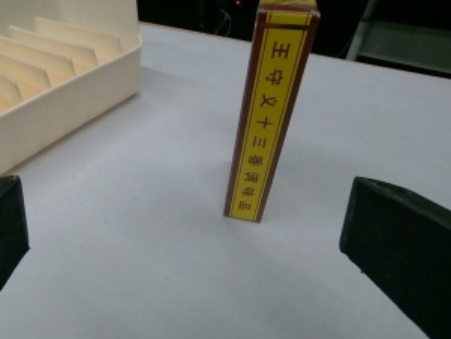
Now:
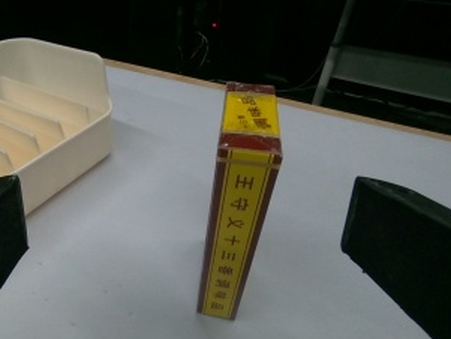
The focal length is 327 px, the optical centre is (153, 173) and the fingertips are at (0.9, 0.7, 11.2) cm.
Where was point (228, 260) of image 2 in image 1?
[259, 147]
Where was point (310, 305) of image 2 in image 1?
[334, 213]
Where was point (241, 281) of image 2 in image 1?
[270, 173]
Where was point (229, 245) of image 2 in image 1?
[261, 128]
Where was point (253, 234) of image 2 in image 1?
[285, 115]
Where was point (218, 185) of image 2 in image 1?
[254, 58]
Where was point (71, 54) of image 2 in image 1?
out of view
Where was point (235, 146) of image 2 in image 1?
[274, 9]
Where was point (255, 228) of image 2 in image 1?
[287, 108]
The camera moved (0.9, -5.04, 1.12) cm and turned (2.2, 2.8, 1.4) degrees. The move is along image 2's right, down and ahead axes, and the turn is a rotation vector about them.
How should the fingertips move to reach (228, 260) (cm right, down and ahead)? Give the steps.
In image 1: (259, 147)
Lens distortion: small
Without the rotation = (259, 147) rotated by (-2.2, -2.8, -1.4) degrees = (241, 158)
Disparity in y = 158 - 260 = -102 px
Pixels from centre = 158 - 173 = -15 px
Depth = (focal length × move down - pixels from centre × move ahead) / disparity = (327 × (-5.04) - (-15) × 1.12) / (-102) = (-1648.08 - (-16.8)) / (-102) = -1631.28 / (-102) = 16.0 cm
Right of the camera = (x - centre x) × depth / focal length = (228 - 153) × 16.0 / 327 = 3.7 cm
Down from the camera = (y - centre y) × depth / focal length = (260 - 173) × 16.0 / 327 = 4.3 cm
Offset = (right, down, depth) - fingertips = (3.7, 4.3, 16.0) - (0.9, 0.7, 11.2) = (2.8, 3.6, 4.8) cm
Between the fingers? no
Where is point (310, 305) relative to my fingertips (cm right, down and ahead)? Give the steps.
In image 1: (334, 213)
Lens distortion: small
Without the rotation = (334, 213) rotated by (-2.2, -2.8, -1.4) degrees = (316, 220)
Disparity in y = 220 - 305 = -85 px
Pixels from centre = 220 - 173 = 47 px
Depth = (focal length × move down - pixels from centre × move ahead) / disparity = (327 × (-5.04) - 47 × 1.12) / (-85) = (-1648.08 - 52.64) / (-85) = -1700.72 / (-85) = 20.0 cm
Right of the camera = (x - centre x) × depth / focal length = (310 - 153) × 20.0 / 327 = 9.6 cm
Down from the camera = (y - centre y) × depth / focal length = (305 - 173) × 20.0 / 327 = 8.1 cm
Offset = (right, down, depth) - fingertips = (9.6, 8.1, 20.0) - (0.9, 0.7, 11.2) = (8.7, 7.4, 8.8) cm
Between the fingers? no
